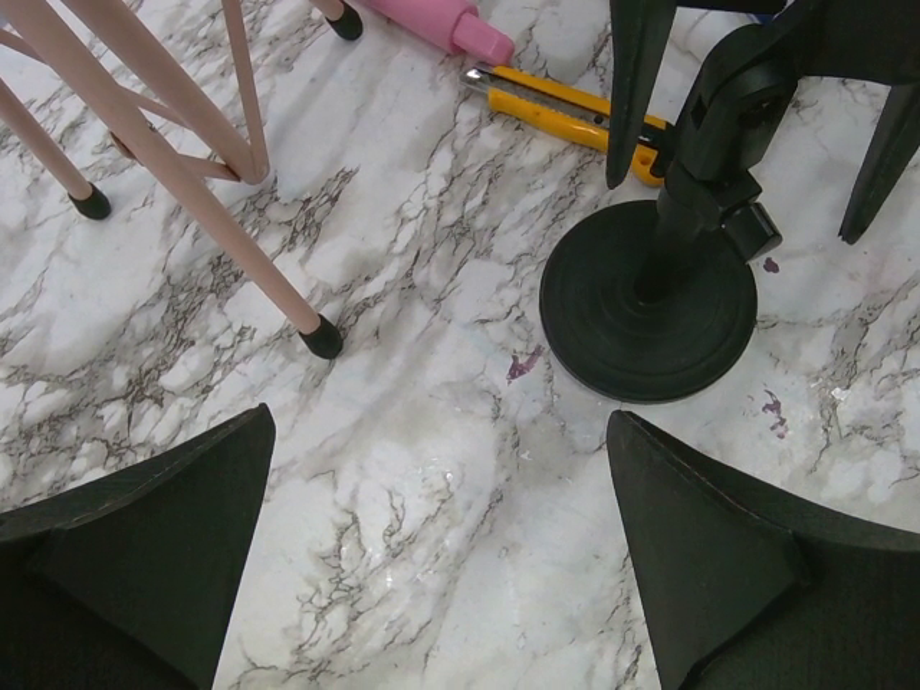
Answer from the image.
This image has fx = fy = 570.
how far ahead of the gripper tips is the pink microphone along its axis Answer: roughly 30.2 centimetres
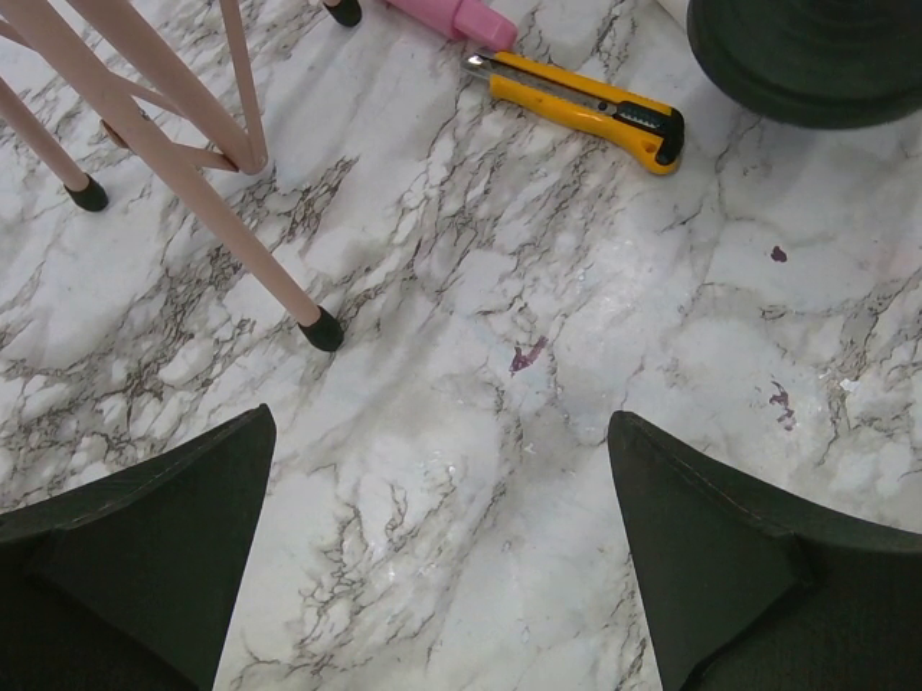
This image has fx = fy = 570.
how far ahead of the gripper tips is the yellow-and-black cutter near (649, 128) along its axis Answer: roughly 21.6 centimetres
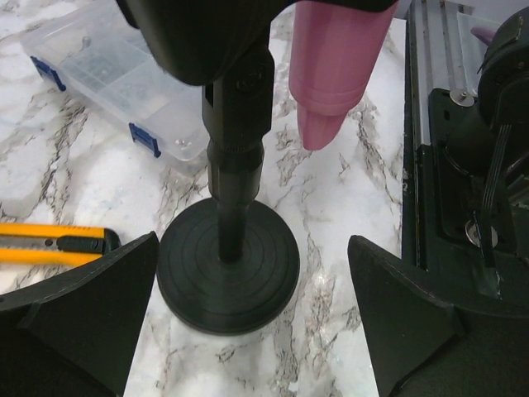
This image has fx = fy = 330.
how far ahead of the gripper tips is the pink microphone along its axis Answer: roughly 2.3 centimetres
